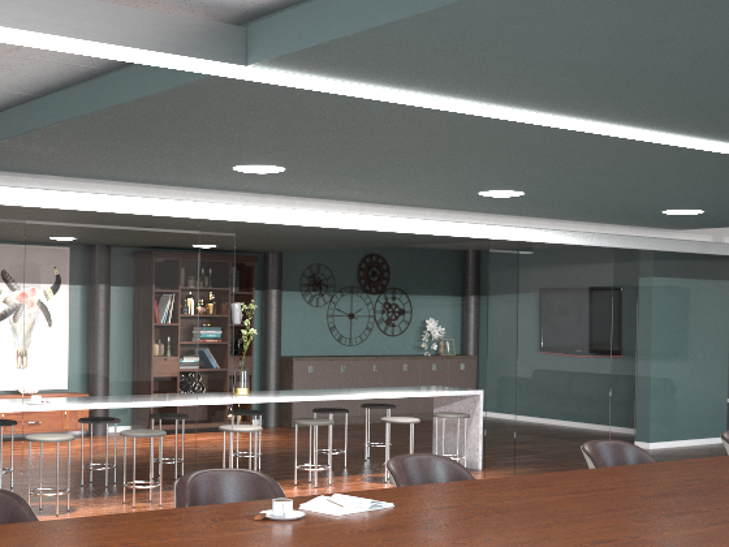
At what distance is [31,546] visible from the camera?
3.09 meters

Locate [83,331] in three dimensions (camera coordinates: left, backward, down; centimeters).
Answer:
(149, -605, 31)

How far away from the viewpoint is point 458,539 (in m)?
3.35

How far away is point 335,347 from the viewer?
14364mm

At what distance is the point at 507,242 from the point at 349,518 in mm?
4596

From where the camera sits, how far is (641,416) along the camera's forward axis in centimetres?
886

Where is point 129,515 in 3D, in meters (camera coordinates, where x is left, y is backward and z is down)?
(0.75, -3.61, 0.77)

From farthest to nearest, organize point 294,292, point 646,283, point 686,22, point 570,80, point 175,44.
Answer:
point 294,292, point 646,283, point 570,80, point 175,44, point 686,22

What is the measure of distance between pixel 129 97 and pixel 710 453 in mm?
6963

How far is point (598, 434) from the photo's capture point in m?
8.55

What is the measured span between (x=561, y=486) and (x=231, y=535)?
1.63m

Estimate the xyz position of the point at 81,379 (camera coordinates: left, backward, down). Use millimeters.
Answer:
(1503, -6041, 562)

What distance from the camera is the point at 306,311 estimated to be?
14099mm

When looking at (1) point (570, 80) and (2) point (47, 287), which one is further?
(2) point (47, 287)

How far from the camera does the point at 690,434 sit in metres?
9.23

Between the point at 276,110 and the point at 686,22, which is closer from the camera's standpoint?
the point at 686,22

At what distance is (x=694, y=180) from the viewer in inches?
225

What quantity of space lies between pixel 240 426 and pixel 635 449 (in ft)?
11.6

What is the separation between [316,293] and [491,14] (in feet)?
38.2

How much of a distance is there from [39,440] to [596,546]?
349 centimetres

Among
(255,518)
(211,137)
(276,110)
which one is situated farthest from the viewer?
(211,137)

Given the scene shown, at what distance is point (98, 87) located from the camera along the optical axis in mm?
3922

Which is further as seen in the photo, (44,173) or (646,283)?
(646,283)
